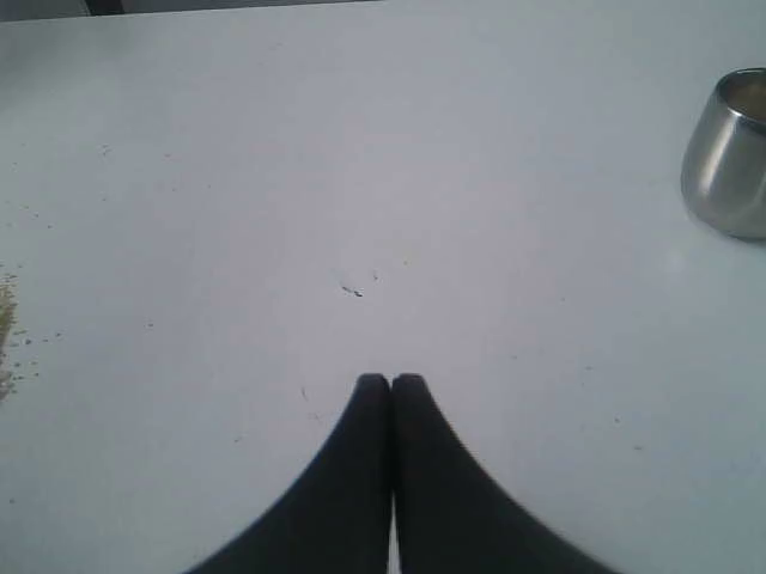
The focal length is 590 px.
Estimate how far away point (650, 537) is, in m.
0.22
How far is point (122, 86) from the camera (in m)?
0.54
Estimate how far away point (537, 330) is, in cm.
29.9
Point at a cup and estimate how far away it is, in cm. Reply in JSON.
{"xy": [728, 156], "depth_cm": 30.7}
